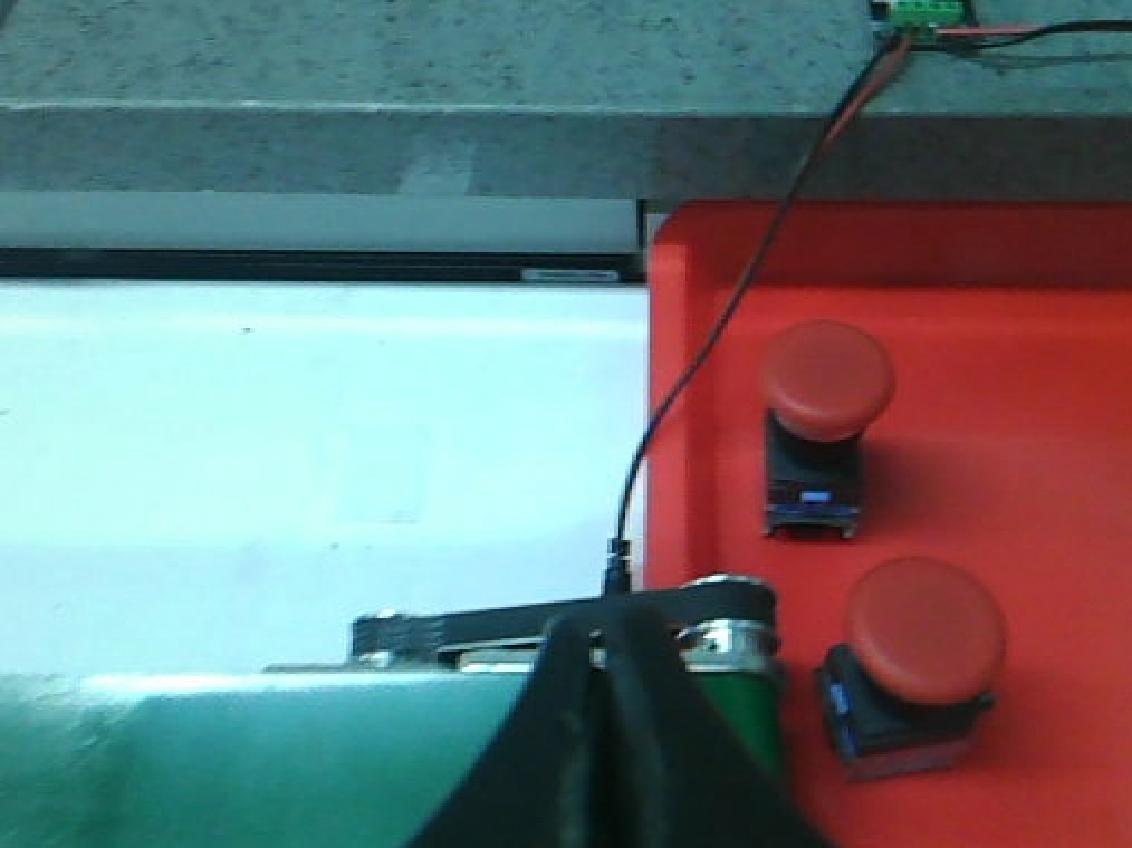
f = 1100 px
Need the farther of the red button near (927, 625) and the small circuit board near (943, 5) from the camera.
the small circuit board
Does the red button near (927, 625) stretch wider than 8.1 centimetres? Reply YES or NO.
NO
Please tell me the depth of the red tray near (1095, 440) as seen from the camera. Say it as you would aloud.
thirty-eight centimetres
